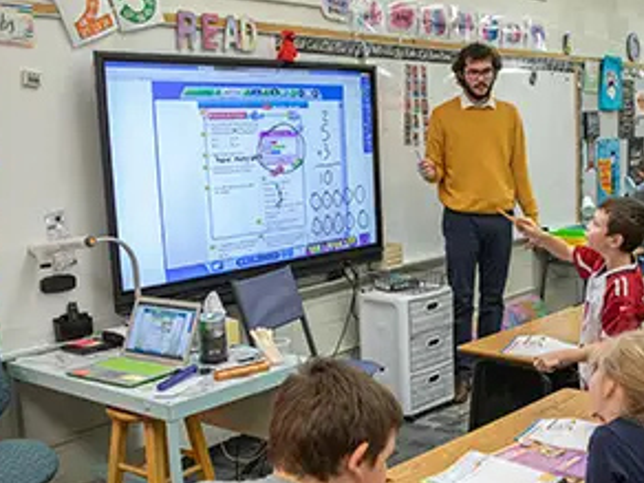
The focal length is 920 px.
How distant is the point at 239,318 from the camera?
4.38 meters

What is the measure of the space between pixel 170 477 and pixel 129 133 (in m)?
1.44

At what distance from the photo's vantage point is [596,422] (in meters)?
2.38

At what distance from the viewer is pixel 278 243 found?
4.44 metres

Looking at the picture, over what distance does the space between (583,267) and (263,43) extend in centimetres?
181

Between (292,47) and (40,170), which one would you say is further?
(292,47)

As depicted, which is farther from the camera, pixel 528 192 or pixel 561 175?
pixel 561 175

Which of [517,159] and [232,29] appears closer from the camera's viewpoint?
[232,29]

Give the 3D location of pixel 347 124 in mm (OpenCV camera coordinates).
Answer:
(136, -594, 4739)

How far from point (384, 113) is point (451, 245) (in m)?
0.81

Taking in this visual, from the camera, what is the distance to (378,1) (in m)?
4.97

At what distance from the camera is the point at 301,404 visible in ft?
4.84

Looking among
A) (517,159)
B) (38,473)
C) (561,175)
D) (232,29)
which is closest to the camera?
(38,473)

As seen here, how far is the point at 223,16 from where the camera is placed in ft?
13.8

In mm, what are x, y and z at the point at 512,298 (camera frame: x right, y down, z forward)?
(1290, 387, 6115)

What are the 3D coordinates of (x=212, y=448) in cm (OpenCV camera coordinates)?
(-51, 98, 440)

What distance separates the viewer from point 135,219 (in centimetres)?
386

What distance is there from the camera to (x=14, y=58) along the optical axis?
11.7ft

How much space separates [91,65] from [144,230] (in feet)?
2.21

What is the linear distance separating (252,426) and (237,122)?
139 centimetres

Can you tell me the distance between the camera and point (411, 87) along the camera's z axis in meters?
5.16

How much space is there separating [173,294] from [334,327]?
3.72 feet

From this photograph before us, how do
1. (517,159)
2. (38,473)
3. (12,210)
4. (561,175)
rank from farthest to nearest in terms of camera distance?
(561,175) > (517,159) > (12,210) > (38,473)
